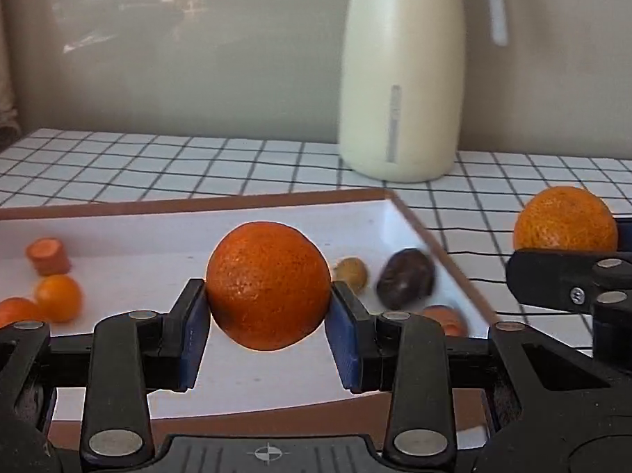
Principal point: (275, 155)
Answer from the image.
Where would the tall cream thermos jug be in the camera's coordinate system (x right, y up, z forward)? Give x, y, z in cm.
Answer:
13.4, 14.2, 48.1
